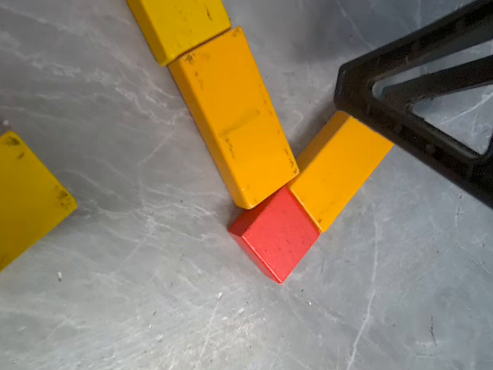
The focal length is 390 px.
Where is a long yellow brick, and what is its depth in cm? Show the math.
Position in the image: (220, 82)
Endpoints: (203, 137), (272, 104)
Size in pixels = √((272 − 203)² + (137 − 104)²) = 76 px
True size ≈ 3.1 cm
Depth = focal length × true size ÷ size in pixels = 390 × 3.1 ÷ 76 = 15.9 cm
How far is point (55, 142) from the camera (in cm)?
13.8
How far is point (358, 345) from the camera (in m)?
0.226
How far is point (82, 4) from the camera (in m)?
0.136
